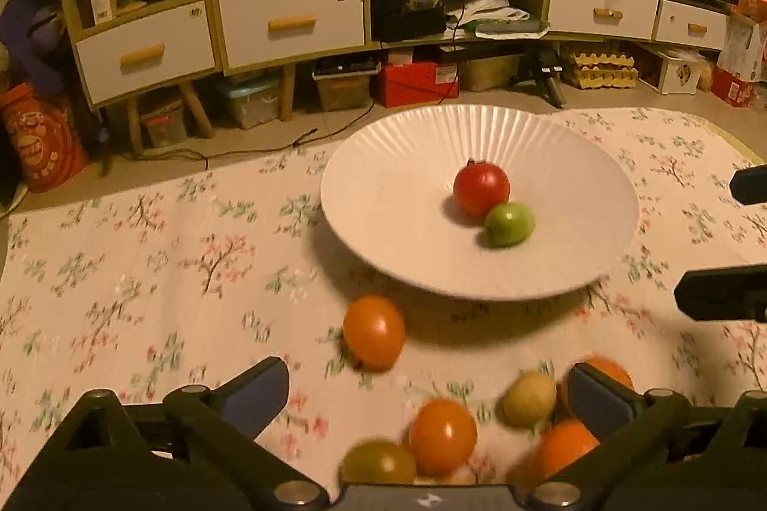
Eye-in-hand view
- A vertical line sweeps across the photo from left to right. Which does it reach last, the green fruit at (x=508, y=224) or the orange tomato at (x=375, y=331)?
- the green fruit
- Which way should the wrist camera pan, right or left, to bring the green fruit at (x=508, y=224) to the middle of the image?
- right
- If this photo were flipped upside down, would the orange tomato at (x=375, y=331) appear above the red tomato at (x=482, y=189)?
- yes
